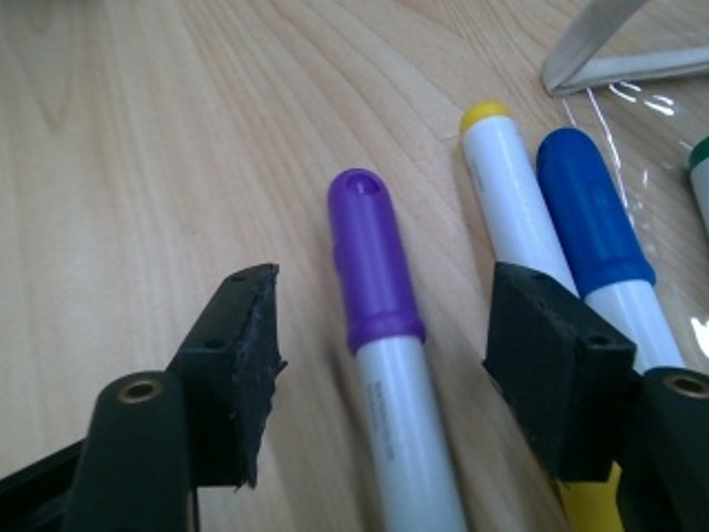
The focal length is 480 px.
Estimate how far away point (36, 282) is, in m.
0.123
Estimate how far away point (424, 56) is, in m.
0.160
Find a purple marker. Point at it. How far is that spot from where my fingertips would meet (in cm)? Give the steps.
Where the fingertips would meet: at (383, 294), depth ≈ 11.2 cm
Purple marker: at (386, 326), depth ≈ 10.1 cm
Ahead = object depth - fingertip depth = 10.1 - 11.2 = -1.1 cm
Right of the fingertips ≈ 0.0 cm
Down from the fingertips ≈ 0.6 cm
Straight-line distance = √(ahead² + right² + down²) = √((-1.1)² + 0.0² + 0.6²) = 1.3 cm
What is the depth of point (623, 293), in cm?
10.4
